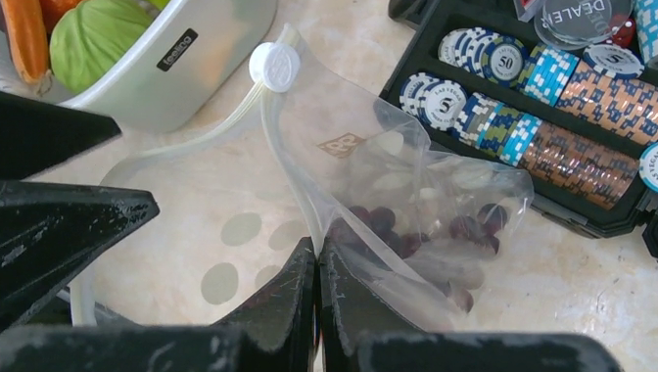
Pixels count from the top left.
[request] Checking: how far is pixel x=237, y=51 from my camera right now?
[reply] The camera is 17.3 in from pixel x=237, y=51.
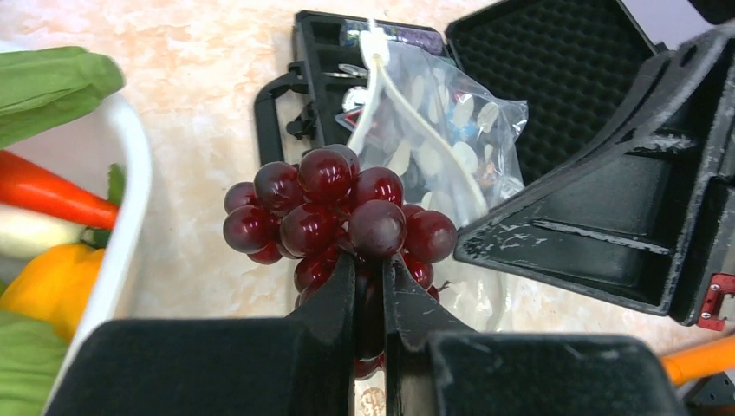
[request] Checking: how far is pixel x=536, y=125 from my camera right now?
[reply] The camera is 18.4 in from pixel x=536, y=125.
